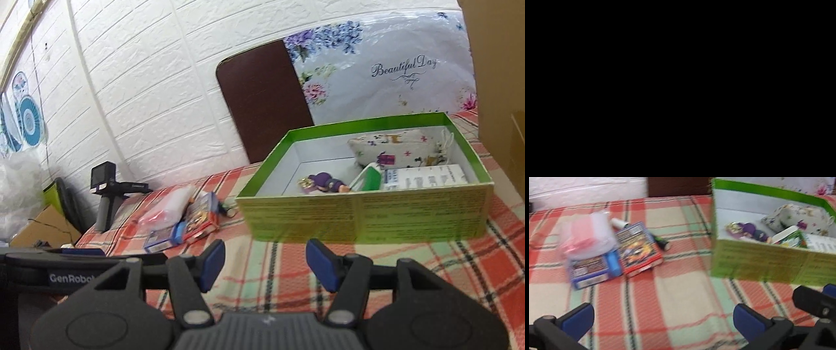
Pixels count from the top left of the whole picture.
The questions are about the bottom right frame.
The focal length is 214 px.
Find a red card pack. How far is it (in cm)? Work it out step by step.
Location: (638, 249)
Edges: (619, 254), (653, 238)
Size in pixels = sqrt((653 - 619)^2 + (254 - 238)^2) = 38 px
Actual size: about 5.6 cm
Distance from the camera = focal length * actual size / size in pixels = 214 * 5.6 / 38 = 31.5 cm
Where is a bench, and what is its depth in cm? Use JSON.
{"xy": [668, 300], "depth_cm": 26.6}
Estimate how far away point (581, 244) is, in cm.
28.6
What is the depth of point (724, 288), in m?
0.28
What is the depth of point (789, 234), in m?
0.30
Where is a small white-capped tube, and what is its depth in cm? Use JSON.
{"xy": [618, 223], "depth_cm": 38.5}
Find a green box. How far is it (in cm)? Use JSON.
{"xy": [782, 265], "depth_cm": 25.6}
